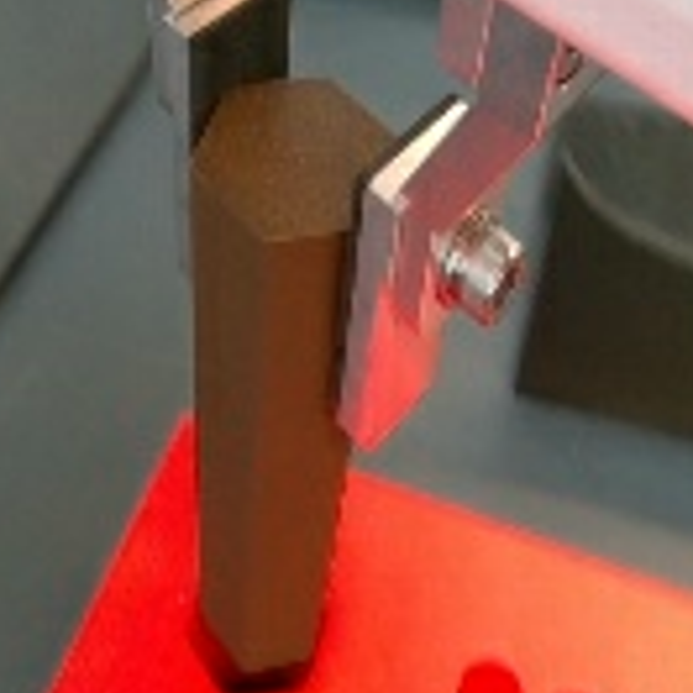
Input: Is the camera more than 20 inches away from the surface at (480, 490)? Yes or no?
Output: No
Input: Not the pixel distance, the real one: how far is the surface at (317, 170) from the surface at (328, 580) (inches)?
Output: 2.9
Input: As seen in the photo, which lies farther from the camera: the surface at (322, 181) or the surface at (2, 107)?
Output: surface at (2, 107)
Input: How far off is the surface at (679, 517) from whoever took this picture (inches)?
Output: 11.5
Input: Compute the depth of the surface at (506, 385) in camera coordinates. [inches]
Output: 12.7
